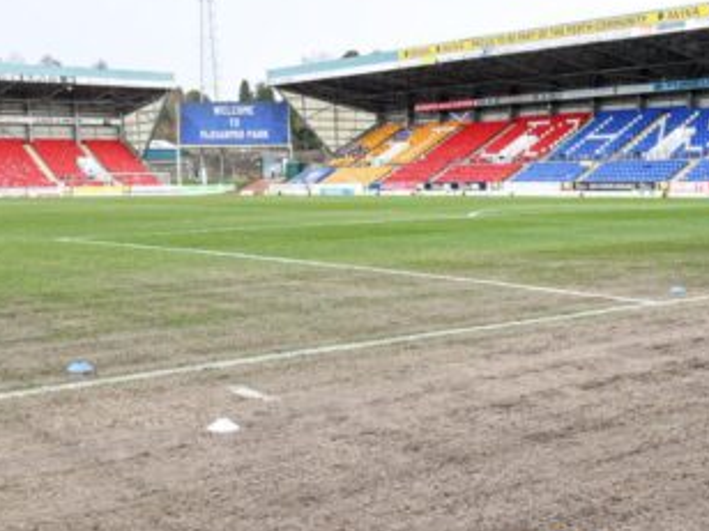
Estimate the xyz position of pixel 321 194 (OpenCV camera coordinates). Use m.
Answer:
(-1.67, -4.08, 54.52)

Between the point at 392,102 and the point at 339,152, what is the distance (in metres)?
5.62

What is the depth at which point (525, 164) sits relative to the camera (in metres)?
52.0

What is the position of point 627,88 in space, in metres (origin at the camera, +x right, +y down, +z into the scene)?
(15.82, -10.15, 52.66)

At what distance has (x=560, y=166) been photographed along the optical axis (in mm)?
49831

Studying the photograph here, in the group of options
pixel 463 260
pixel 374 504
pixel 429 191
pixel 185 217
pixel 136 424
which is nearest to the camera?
pixel 374 504

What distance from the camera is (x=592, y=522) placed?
334cm

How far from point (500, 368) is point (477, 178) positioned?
46583 mm

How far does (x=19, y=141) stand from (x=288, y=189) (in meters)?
17.9

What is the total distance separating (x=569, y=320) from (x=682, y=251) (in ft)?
22.3

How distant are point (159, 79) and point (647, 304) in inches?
2310

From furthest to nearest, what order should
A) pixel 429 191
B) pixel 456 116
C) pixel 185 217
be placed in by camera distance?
pixel 456 116, pixel 429 191, pixel 185 217

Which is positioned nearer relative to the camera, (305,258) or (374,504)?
(374,504)

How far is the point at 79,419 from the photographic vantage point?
5.14 metres

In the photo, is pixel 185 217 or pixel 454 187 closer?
pixel 185 217

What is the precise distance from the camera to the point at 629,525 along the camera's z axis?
3295 mm

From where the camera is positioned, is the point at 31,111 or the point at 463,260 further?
the point at 31,111

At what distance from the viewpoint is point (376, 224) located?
72.8ft

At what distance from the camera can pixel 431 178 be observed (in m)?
54.7

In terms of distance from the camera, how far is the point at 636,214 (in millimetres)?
24390

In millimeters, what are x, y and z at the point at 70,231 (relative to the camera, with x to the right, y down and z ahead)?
(-6202, -748, 21565)

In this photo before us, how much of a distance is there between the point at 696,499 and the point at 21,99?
6574 cm

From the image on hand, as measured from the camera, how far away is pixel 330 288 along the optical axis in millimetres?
10569
